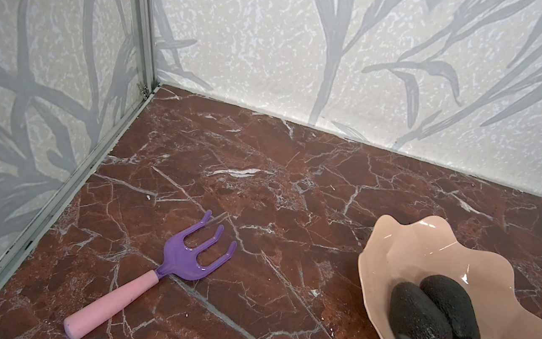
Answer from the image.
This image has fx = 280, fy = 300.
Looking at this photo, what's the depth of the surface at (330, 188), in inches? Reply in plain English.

The depth of the surface at (330, 188) is 21.0 in.

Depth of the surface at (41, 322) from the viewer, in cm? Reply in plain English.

The surface at (41, 322) appears at a camera distance of 28.1 cm.

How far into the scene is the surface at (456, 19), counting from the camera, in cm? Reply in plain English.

The depth of the surface at (456, 19) is 52.9 cm.

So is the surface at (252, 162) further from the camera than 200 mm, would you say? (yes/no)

Yes

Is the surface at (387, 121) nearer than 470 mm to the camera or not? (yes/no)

No

